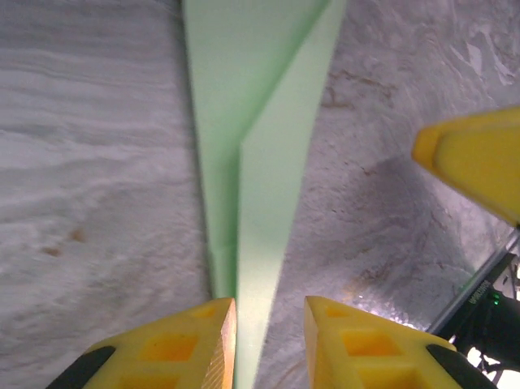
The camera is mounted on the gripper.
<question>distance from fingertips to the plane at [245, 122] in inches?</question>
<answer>3.0 inches</answer>
